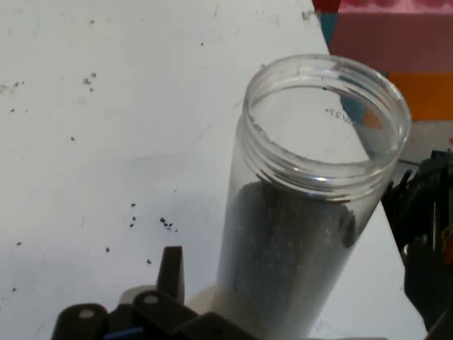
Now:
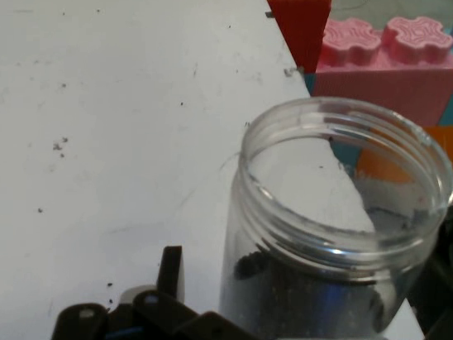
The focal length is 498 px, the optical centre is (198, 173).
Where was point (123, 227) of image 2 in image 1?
[145, 156]
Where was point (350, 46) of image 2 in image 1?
out of view
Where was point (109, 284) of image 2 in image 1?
[133, 205]
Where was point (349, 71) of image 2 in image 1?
[371, 12]
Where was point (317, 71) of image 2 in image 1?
[340, 11]
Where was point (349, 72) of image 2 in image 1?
[371, 13]
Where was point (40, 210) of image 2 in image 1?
[72, 138]
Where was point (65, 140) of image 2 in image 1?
[94, 75]
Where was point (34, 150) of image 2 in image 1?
[66, 83]
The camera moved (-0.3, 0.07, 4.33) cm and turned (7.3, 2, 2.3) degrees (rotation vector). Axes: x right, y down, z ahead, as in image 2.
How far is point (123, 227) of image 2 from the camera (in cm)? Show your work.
Same point in image 1: (145, 156)
Lens distortion: small
With the camera's turn undone = (145, 156) rotated by (-7.3, -2, -2.3) degrees = (128, 222)
Shift in x = 128 - 123 = 5 px, too small to triangulate
Depth by eye ≈ 36.4 cm
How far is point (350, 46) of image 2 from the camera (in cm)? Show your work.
Same point in image 1: out of view, so can't triangulate
Depth by eye ≈ 95.5 cm
